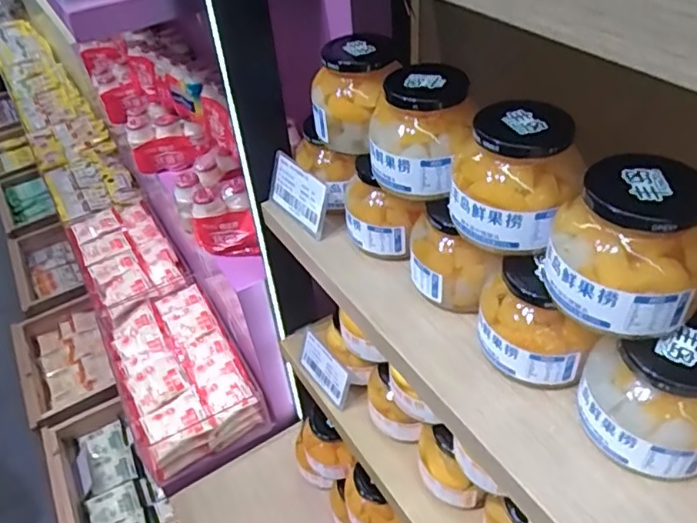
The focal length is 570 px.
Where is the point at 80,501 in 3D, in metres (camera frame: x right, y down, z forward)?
(-0.494, 0.443, 1.056)

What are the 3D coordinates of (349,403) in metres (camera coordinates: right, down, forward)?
(0.001, 0.169, 0.683)

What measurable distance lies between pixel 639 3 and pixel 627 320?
0.20 meters

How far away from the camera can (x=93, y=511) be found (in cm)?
105.5

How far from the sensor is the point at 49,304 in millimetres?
1438

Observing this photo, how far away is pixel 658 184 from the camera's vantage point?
1.045 ft

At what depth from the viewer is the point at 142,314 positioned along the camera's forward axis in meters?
1.01

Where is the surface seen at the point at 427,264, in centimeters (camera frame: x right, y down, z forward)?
(6.6, 0.2, 48.0)

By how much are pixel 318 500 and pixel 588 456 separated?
1.721 ft

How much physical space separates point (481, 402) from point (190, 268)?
786 millimetres

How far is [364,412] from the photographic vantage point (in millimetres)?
666

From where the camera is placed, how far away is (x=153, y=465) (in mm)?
832

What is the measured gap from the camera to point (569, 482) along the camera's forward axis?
36.7 centimetres

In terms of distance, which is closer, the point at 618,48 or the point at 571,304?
the point at 618,48

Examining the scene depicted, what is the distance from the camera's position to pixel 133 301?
1.05m

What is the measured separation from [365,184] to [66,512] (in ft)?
2.86

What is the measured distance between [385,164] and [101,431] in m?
0.99

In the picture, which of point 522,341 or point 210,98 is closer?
point 522,341

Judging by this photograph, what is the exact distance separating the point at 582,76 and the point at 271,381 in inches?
23.28

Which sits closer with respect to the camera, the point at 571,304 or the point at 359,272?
the point at 571,304

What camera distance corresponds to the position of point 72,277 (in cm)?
152.4

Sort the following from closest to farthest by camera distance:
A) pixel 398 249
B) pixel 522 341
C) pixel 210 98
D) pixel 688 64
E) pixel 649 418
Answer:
1. pixel 688 64
2. pixel 649 418
3. pixel 522 341
4. pixel 398 249
5. pixel 210 98

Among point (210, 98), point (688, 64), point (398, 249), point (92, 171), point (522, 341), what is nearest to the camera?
point (688, 64)
